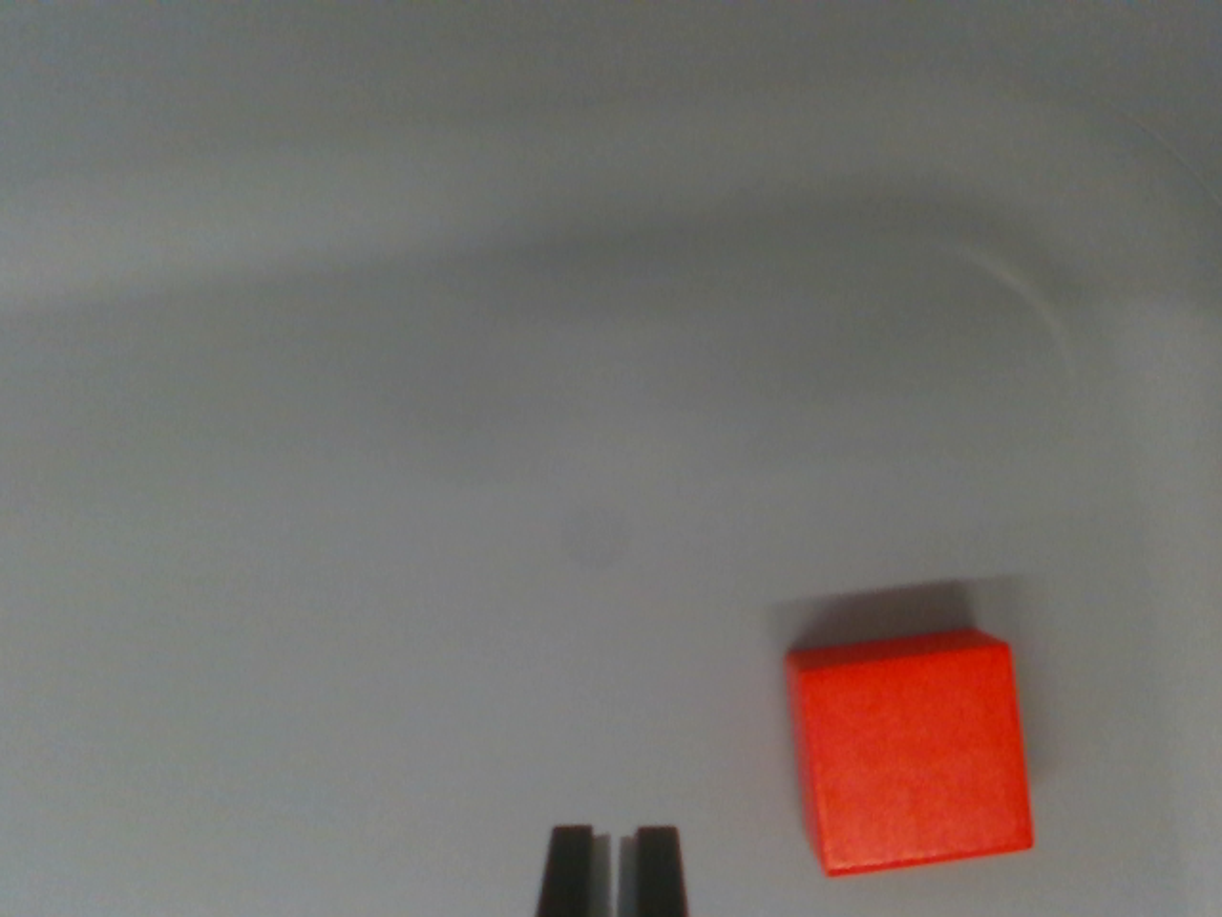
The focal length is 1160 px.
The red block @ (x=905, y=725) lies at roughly two hundred forty millimetres from the camera.
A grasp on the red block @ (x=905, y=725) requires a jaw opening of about forty-five millimetres.
